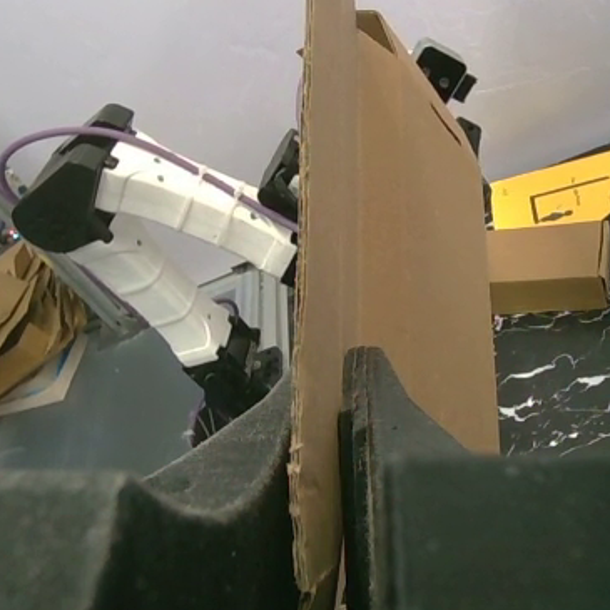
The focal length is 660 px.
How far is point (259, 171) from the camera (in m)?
0.966
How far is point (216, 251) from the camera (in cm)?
106.5
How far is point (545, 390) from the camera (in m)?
0.717
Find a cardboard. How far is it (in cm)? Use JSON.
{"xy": [554, 266], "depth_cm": 76.6}
